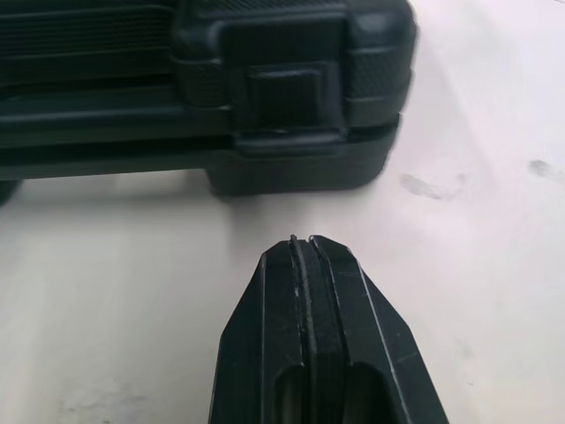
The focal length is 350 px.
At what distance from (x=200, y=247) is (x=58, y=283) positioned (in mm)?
46

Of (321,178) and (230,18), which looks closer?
(230,18)

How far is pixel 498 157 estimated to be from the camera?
5.09 inches

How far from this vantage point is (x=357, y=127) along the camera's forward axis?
99mm

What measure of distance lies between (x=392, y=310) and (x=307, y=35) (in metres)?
0.063

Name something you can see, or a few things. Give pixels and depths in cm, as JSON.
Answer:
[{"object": "latch", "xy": [284, 101], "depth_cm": 9.0}]

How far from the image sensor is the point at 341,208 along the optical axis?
11.9cm

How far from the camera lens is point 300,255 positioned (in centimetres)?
7.6

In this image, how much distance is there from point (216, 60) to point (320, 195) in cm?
5.9

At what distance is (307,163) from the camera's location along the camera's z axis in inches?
4.30

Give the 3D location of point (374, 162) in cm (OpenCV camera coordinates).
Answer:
(3.1, -1.7, 11.5)

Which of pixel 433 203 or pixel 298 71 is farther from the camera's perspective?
pixel 433 203

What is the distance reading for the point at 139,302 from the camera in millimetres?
102

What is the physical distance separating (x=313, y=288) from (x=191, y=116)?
0.183 feet

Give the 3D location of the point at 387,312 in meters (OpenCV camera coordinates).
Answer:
(0.020, 0.019, 0.065)

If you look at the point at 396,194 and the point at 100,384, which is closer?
the point at 100,384

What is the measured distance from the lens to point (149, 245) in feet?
0.368

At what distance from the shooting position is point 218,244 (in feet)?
0.365
